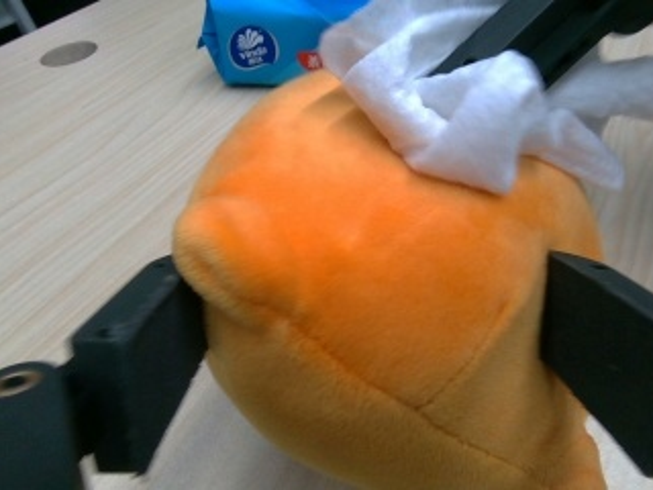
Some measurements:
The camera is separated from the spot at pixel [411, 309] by 7.6 cm.
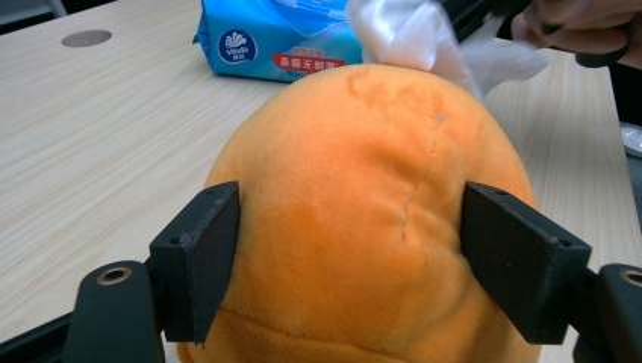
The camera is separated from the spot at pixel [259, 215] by 8.0 cm.
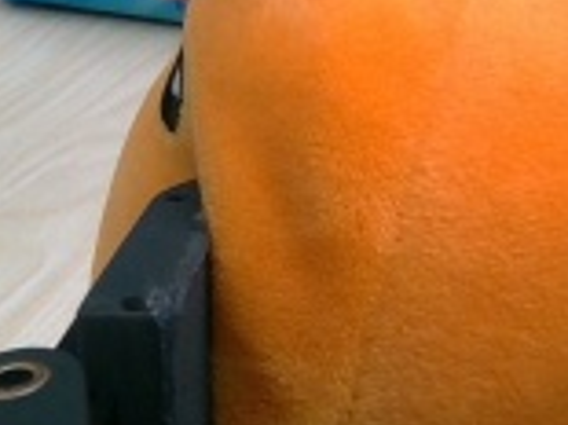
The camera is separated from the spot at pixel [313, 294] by 7.7 cm.
